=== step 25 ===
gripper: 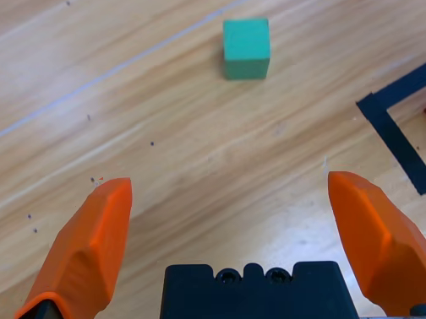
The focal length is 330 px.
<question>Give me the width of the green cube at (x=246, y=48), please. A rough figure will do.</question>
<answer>Roughly 41 millimeters</answer>
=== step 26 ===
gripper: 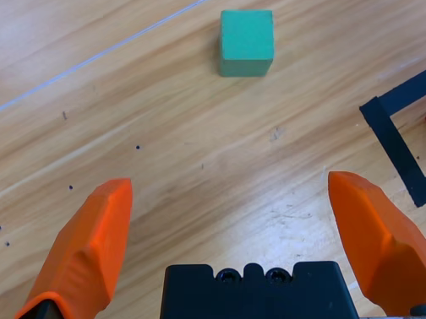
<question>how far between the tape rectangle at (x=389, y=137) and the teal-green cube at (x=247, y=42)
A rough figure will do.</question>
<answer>Roughly 154 millimeters</answer>
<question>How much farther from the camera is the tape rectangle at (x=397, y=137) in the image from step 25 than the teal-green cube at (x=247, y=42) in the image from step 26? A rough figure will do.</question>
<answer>53 millimeters</answer>
